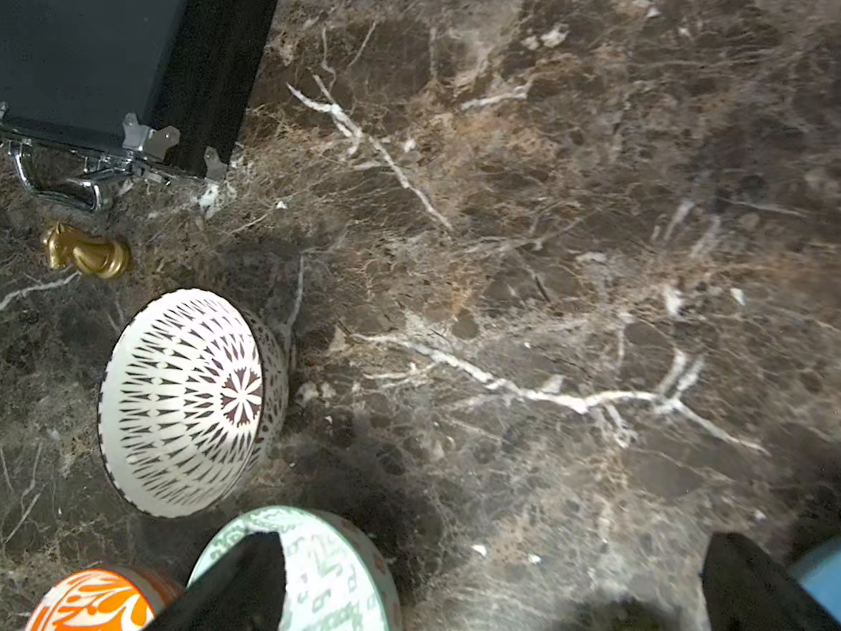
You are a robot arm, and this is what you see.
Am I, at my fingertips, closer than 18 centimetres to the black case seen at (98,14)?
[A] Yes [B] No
[B]
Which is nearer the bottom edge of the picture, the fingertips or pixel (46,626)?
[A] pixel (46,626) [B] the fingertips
[A]
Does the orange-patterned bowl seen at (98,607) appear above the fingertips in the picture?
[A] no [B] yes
[A]
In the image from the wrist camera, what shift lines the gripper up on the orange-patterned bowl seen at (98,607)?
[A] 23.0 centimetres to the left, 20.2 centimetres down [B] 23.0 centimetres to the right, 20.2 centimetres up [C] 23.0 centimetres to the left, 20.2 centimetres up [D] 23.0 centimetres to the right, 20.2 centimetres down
[A]
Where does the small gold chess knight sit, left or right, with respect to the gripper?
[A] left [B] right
[A]
